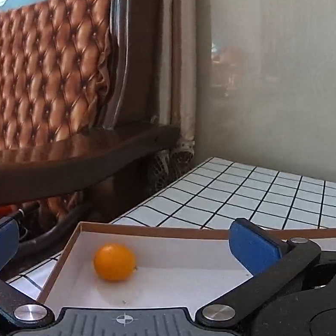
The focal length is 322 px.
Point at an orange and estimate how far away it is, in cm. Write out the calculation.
Pixel: (114, 262)
Endpoints: (92, 263), (136, 263)
Size in pixels = 136 − 92 = 44 px
Real size ≈ 4.0 cm
Depth = focal length × real size / size in pixels = 322 × 4.0 / 44 = 29.3 cm
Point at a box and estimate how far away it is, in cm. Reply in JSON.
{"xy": [168, 233], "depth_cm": 28.9}
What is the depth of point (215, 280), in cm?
27.2
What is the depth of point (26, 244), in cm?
46.9
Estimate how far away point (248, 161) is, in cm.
63.9
